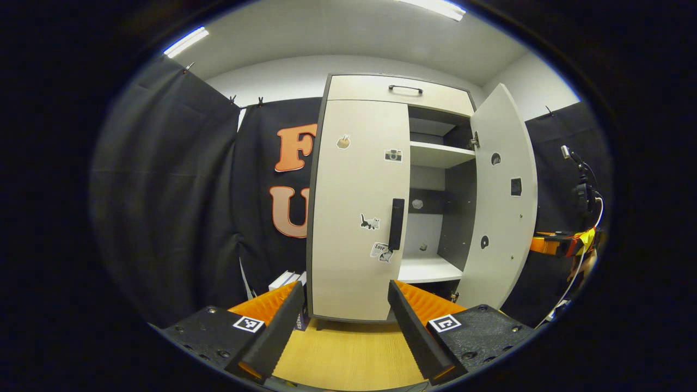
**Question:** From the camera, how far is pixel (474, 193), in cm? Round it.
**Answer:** Around 46 cm

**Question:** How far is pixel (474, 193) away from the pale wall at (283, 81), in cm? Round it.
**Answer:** Around 147 cm

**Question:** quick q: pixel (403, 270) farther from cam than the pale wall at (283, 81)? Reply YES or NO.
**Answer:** NO

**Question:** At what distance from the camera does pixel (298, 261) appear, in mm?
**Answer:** Around 983 mm

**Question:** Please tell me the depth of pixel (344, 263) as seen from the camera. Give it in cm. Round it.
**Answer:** Around 47 cm

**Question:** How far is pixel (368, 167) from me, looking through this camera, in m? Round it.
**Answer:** Around 0.47 m

